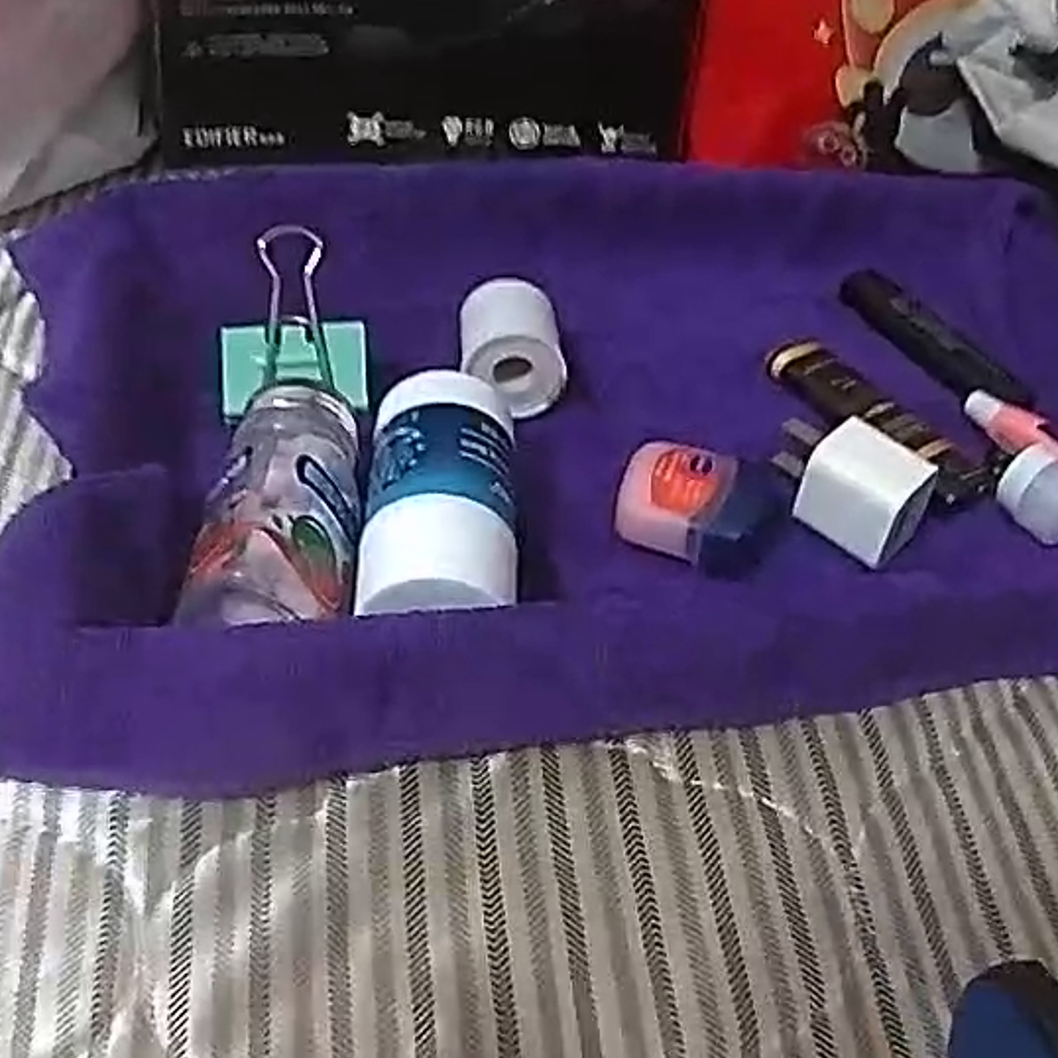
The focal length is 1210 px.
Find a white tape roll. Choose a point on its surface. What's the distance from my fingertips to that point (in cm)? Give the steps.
Where the fingertips would meet: pixel (445, 937), depth ~ 13.1 cm
White tape roll: pixel (522, 343), depth ~ 32.8 cm
Ahead = object depth - fingertip depth = 32.8 - 13.1 = 19.7 cm
Right of the fingertips ~ 2.1 cm
Down from the fingertips ~ -11.2 cm
Distance = sqrt(ahead**2 + right**2 + down**2) = sqrt(19.7**2 + 2.1**2 + (-11.2)**2) = 22.8 cm
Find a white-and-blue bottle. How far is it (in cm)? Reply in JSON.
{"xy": [437, 502], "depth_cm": 26.7}
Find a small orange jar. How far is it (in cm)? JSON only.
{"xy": [671, 492], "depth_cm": 29.8}
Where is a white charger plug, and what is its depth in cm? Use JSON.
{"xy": [864, 484], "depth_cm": 29.8}
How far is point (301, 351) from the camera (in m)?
0.336
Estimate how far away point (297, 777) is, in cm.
25.7
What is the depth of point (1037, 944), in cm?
23.7
